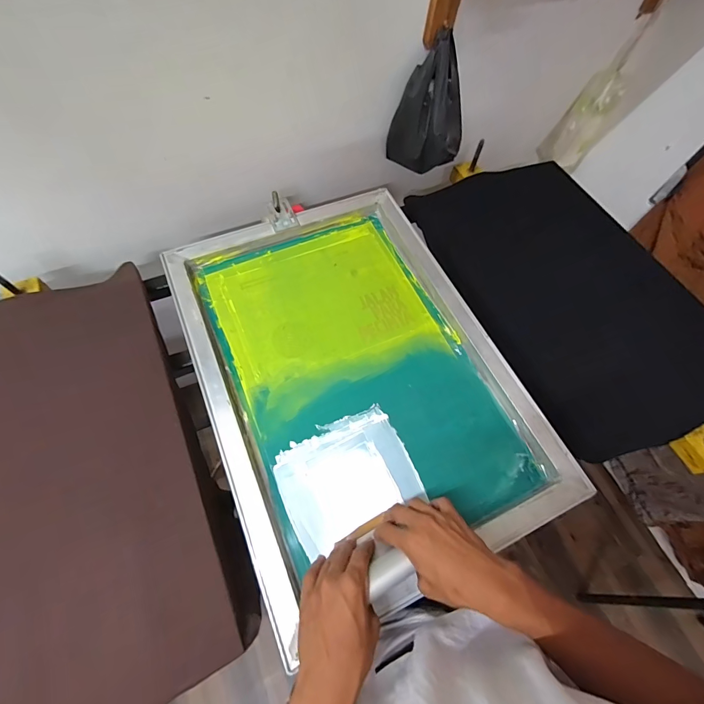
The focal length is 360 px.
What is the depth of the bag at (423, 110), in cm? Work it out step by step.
Opposite edges: (452, 28), (397, 164)
True size: about 29.5 cm
Size in pixels = sqrt((452 - 397)^2 + (164 - 28)^2) = 147 px
Depth = focal length * true size / size in pixels = 360 * 29.5 / 147 = 72.2 cm
